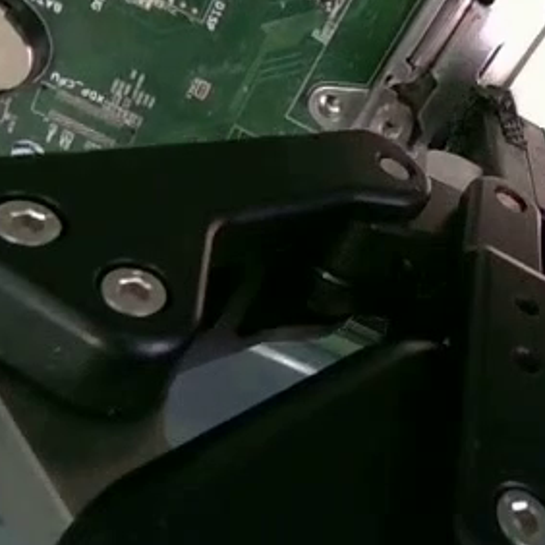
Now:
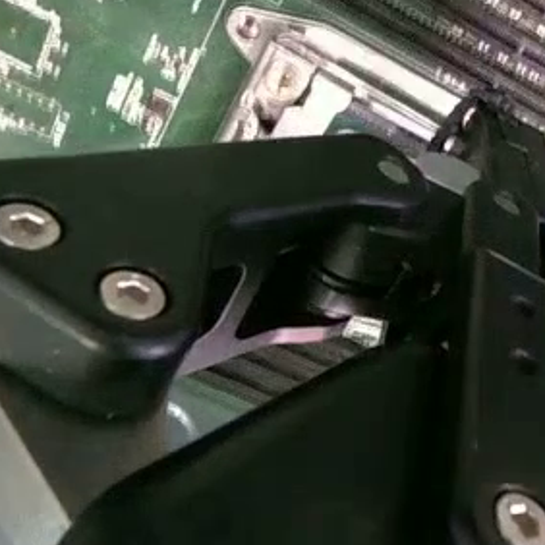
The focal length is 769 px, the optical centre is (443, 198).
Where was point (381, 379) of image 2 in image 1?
on the gripper
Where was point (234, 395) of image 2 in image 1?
hidden
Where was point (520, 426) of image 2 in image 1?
on the gripper
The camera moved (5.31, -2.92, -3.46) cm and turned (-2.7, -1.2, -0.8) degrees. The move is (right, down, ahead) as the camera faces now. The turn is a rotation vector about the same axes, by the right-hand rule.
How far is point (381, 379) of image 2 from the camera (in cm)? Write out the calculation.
Match in image 1: it moves with the camera, so can't triangulate
Estimated depth ≈ 8.3 cm
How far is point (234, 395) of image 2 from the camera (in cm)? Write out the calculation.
Match in image 1: hidden, so can't triangulate
Estimated depth ≈ 23.7 cm
